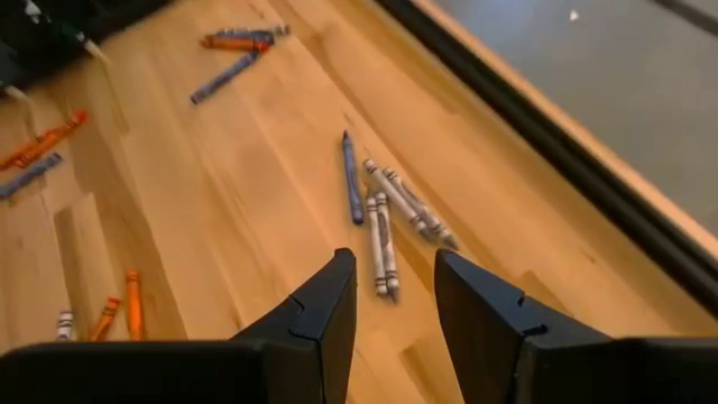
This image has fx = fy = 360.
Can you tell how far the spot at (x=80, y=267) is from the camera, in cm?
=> approximately 33.3 cm
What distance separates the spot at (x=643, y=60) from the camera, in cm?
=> approximately 133.2 cm
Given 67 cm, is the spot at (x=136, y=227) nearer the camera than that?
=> yep
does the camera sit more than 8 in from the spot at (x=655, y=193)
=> yep
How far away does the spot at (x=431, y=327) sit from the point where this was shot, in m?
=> approximately 0.260 m
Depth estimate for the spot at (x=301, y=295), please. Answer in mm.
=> approximately 74 mm
